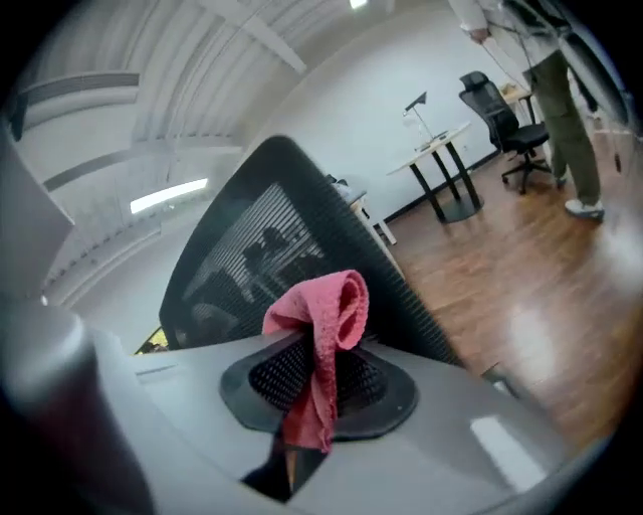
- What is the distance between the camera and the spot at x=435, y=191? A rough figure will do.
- 188 cm
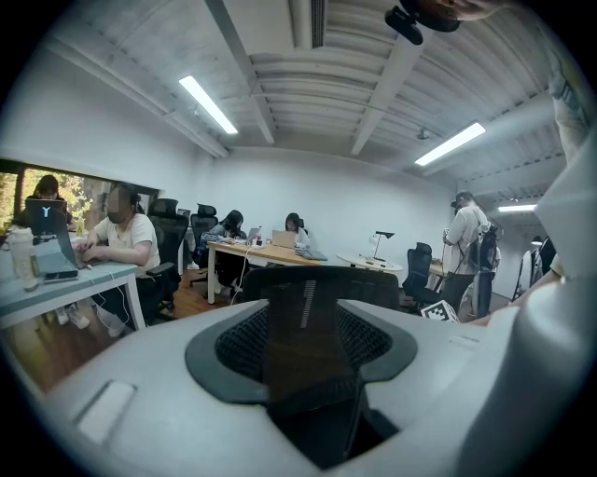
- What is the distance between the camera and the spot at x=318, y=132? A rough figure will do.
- 239 cm
